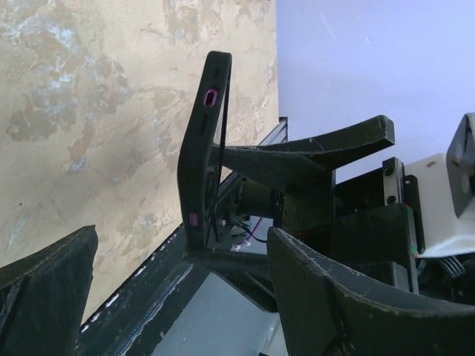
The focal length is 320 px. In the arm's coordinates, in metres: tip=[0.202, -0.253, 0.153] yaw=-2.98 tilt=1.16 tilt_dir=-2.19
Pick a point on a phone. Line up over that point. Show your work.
Phone: at (197, 170)
Where the gripper would land: (10, 200)
Error right in the picture ≈ 0.007 m
Error up in the picture ≈ 0.028 m
Picture right, in the arm's axes = (cos(yaw), sin(yaw)) = (cos(-2.98), sin(-2.98)) = (-0.987, -0.161)
Picture up, in the arm's axes = (-sin(yaw), cos(yaw)) = (0.161, -0.987)
Move = error right · picture right + error up · picture up = 0.007 · (-0.987, -0.161) + 0.028 · (0.161, -0.987) = (-0.002, -0.029) m
Goal = tip + move = (0.202, -0.253) + (-0.002, -0.029) = (0.200, -0.282) m
Length of the move = √((-0.002)² + (-0.029)²) = 0.029 m
Lined up already (within 0.02 m)? 0.029 ≥ 0.02, so no
